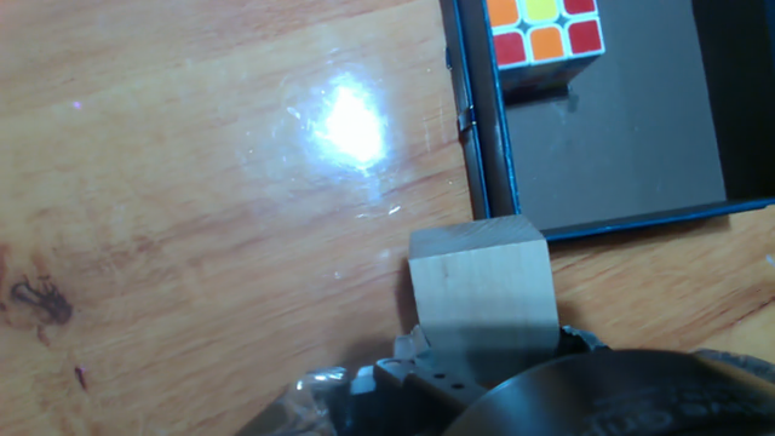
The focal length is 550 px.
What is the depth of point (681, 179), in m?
0.32
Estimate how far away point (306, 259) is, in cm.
31.0
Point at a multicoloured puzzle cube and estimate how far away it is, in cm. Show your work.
Pixel: (547, 32)
Endpoints: (496, 48), (601, 30)
Apparent size = √((601 − 496)² + (48 − 30)²) = 107 px
Physical size ≈ 5.1 cm
Depth = focal length × physical size ÷ apparent size = 550 × 5.1 ÷ 107 = 26.2 cm
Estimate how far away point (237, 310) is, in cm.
30.6
